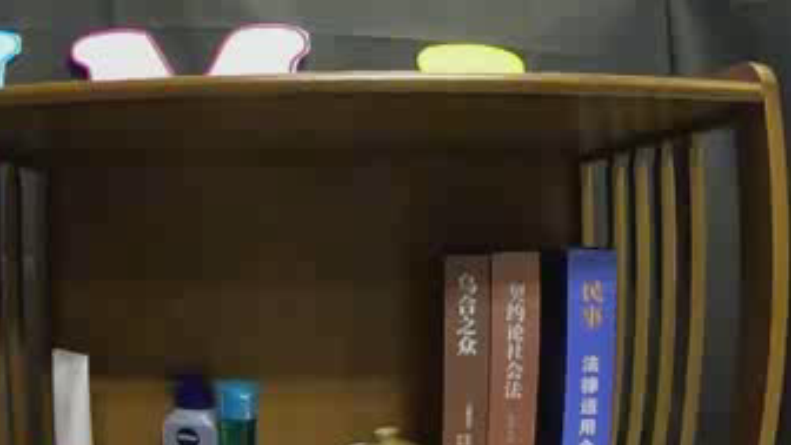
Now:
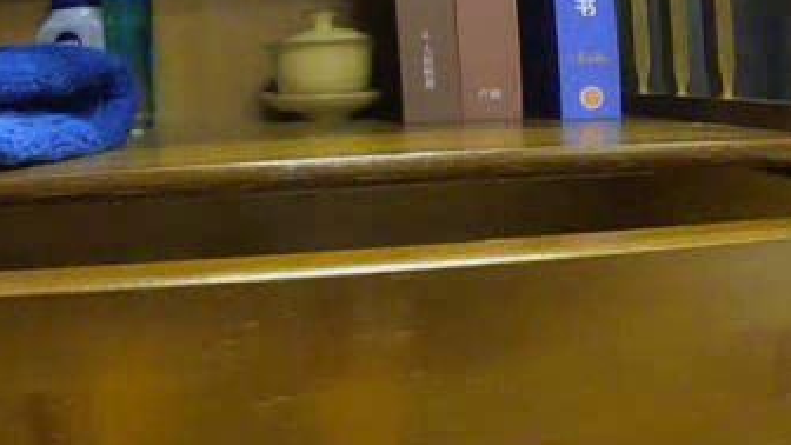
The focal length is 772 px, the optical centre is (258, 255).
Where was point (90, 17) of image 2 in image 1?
[207, 420]
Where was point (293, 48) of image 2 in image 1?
out of view
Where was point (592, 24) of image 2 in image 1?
out of view
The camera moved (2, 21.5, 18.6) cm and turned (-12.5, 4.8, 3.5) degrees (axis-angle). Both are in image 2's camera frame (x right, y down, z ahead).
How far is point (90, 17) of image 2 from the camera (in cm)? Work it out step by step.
Same point in image 1: (207, 420)
Lens distortion: too large to triangulate
Depth ≈ 51.4 cm
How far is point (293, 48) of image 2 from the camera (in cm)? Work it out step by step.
Same point in image 1: out of view, so can't triangulate
Depth ≈ 49.0 cm
